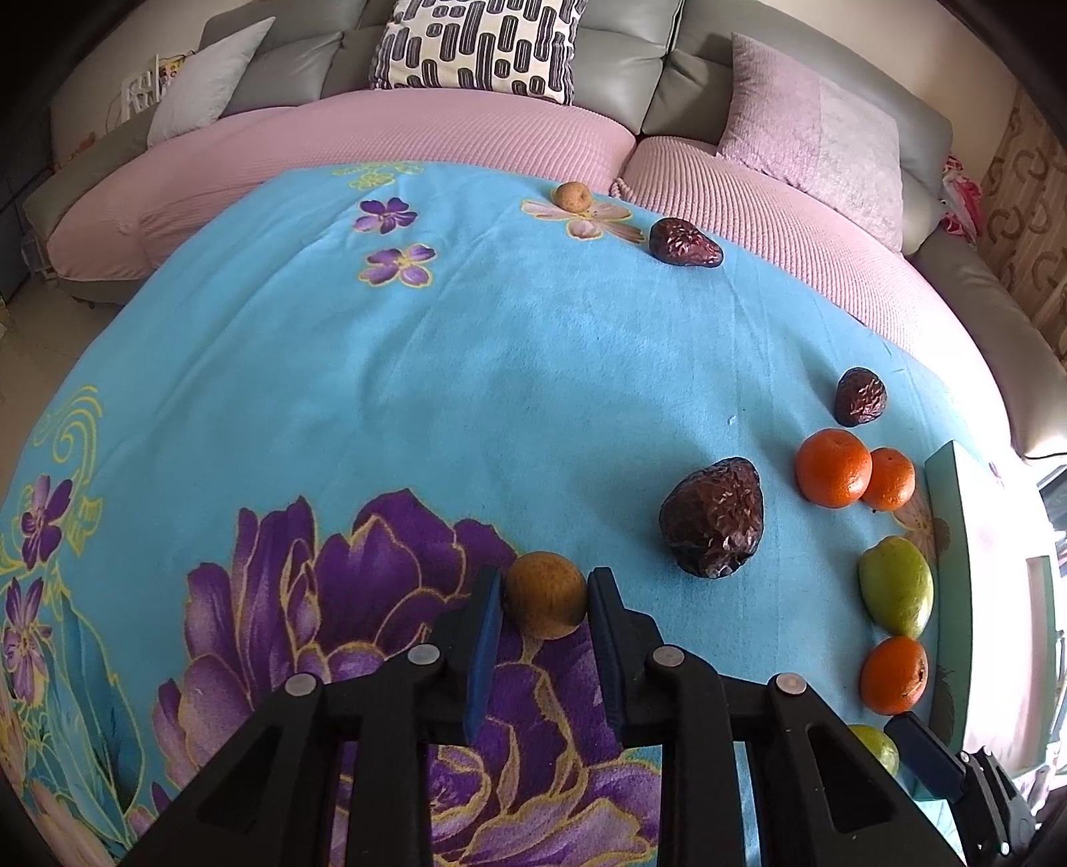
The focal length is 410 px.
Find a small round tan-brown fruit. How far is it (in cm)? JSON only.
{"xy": [544, 593], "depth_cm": 11.0}
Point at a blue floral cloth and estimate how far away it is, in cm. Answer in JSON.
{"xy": [413, 375], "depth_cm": 15.5}
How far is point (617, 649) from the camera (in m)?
0.083
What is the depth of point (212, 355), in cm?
14.1
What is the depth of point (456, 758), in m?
0.093
